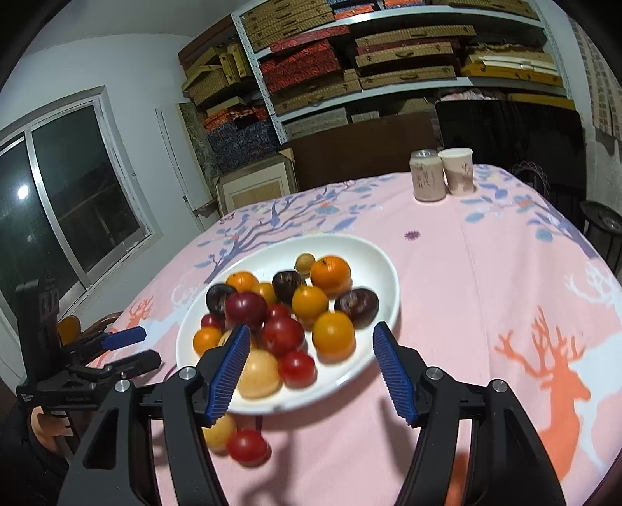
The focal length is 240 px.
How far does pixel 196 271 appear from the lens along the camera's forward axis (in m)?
0.464

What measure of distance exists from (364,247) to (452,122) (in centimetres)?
109.0

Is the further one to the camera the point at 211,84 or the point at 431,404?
the point at 211,84

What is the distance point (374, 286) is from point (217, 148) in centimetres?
180.0

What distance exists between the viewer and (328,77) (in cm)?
100.9

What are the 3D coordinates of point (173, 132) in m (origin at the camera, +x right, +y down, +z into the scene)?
(-0.970, -0.922, 1.269)

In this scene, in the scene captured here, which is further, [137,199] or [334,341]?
[137,199]

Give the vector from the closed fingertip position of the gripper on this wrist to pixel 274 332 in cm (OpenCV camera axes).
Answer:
(-3.4, 2.1, 6.9)

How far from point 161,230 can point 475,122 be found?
6.209 ft

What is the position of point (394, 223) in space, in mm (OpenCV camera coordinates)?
(137, -70, 381)

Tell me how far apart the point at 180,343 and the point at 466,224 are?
42.1cm

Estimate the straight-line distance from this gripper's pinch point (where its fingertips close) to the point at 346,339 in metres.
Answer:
0.066

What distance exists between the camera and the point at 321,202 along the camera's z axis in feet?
1.839

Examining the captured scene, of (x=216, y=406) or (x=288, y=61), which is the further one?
(x=288, y=61)

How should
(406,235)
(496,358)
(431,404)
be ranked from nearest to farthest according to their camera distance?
(431,404), (496,358), (406,235)

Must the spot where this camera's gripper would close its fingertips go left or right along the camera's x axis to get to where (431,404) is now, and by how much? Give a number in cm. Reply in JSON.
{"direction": "right", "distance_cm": 3.8}

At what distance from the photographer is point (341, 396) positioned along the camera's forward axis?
17.2 centimetres

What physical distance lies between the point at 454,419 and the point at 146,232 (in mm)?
1674

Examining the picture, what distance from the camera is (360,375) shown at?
0.604 feet

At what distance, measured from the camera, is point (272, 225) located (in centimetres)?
55.3

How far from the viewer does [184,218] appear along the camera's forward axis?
1.450m

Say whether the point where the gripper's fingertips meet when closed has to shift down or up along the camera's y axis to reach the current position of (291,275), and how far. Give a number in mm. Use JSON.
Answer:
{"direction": "up", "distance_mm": 25}

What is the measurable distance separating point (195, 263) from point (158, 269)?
3.435 ft

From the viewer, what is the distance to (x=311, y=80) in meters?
1.035

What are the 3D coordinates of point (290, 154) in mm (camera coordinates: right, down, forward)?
(-133, -663, 1322)

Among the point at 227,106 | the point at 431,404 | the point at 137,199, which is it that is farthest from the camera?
the point at 227,106

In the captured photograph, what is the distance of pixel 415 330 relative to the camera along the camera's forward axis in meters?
0.202
